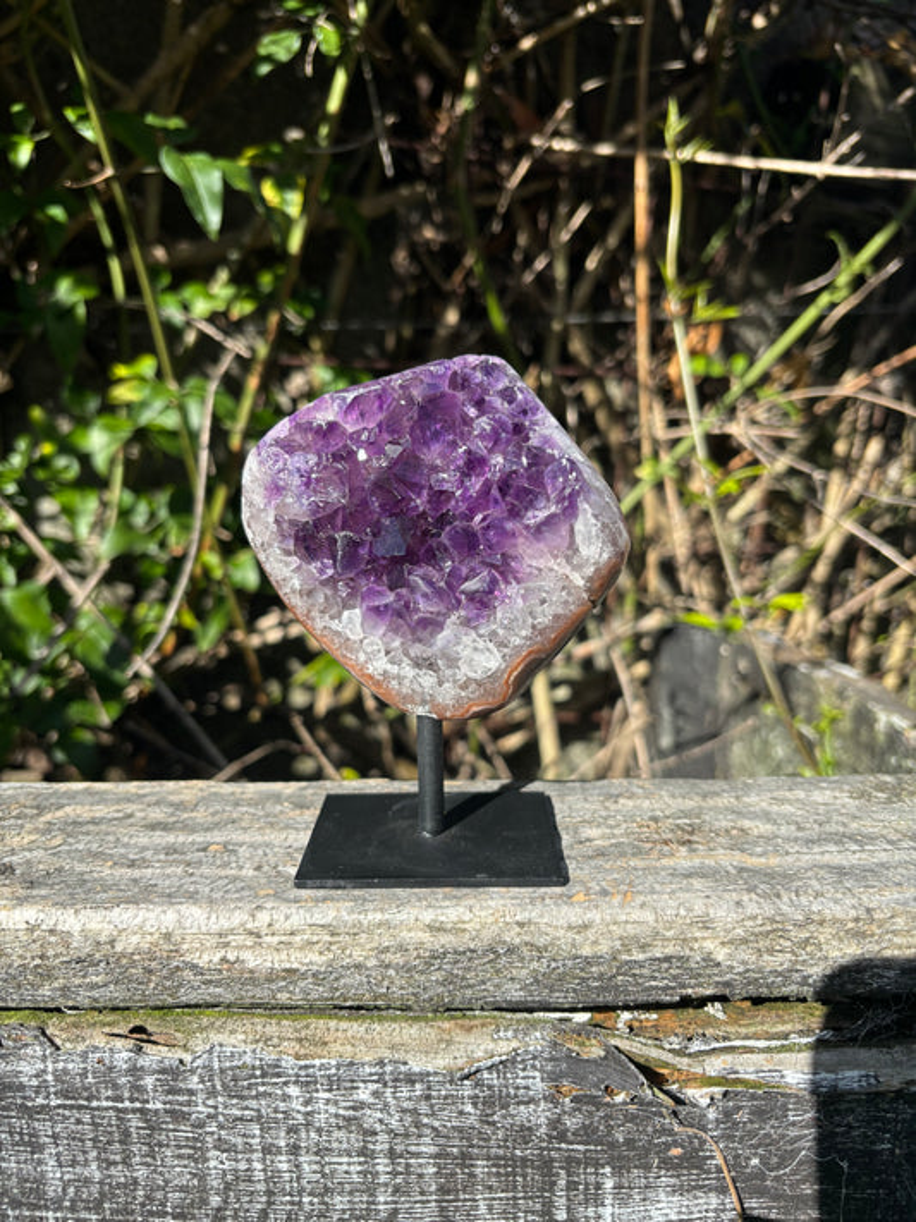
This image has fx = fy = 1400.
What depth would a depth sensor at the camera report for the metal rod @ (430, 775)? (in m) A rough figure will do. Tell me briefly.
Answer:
The distance between the lens and the metal rod @ (430, 775) is 0.43 meters.
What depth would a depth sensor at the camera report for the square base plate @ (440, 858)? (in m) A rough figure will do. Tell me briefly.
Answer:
The distance between the lens and the square base plate @ (440, 858) is 0.43 meters.
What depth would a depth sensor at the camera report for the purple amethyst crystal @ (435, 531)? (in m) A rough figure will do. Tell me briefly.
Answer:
The distance between the lens and the purple amethyst crystal @ (435, 531) is 0.40 meters.
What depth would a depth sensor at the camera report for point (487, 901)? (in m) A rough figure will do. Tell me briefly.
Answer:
The distance between the lens and point (487, 901) is 0.41 meters.
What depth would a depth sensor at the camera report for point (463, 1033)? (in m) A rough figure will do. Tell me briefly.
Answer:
The distance between the lens and point (463, 1033) is 0.41 meters.
